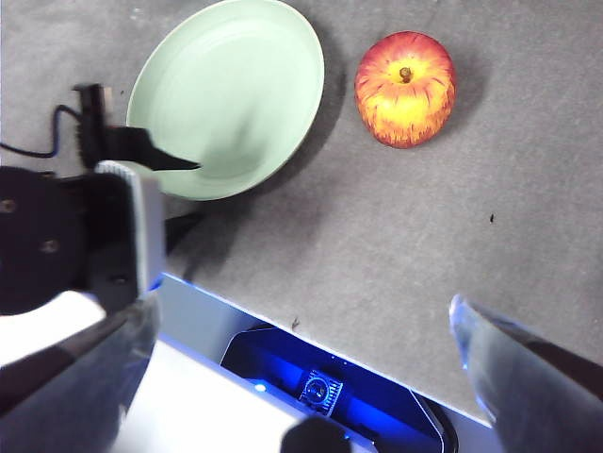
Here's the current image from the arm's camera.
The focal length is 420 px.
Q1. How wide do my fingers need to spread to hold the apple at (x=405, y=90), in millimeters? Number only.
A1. 67

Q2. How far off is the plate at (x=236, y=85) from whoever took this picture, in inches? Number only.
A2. 16.3

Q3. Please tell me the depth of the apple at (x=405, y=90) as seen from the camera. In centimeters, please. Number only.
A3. 27.6

